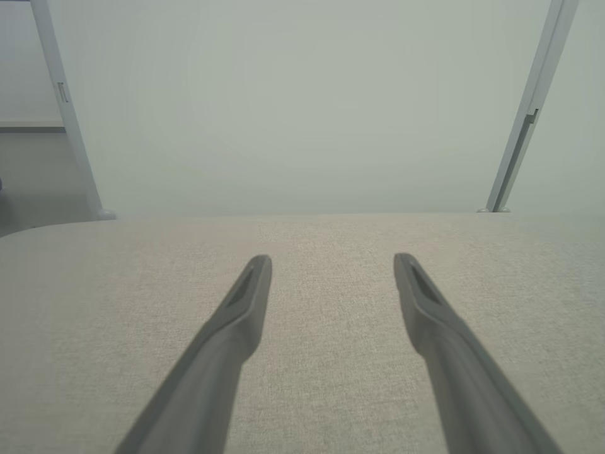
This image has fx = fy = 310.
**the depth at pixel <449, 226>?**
406 mm.

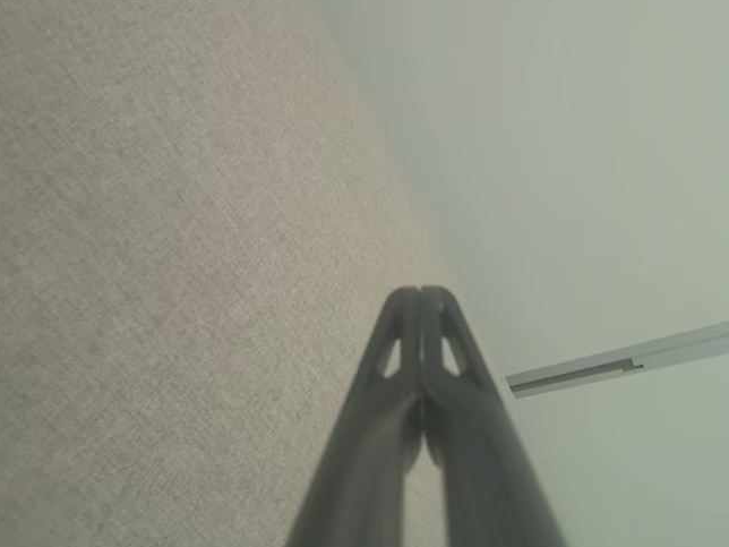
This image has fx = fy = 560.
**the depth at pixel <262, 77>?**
282 mm.

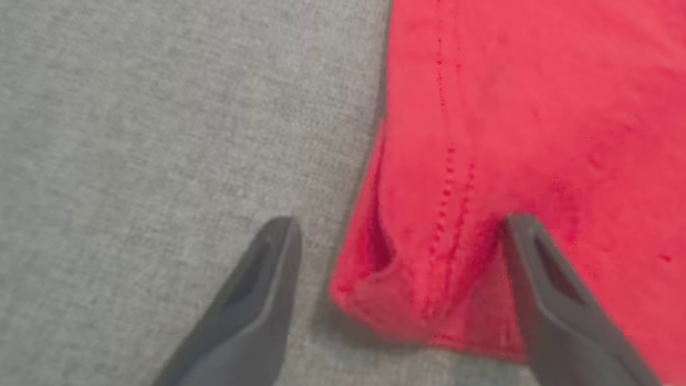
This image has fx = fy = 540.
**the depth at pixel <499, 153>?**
113 mm.

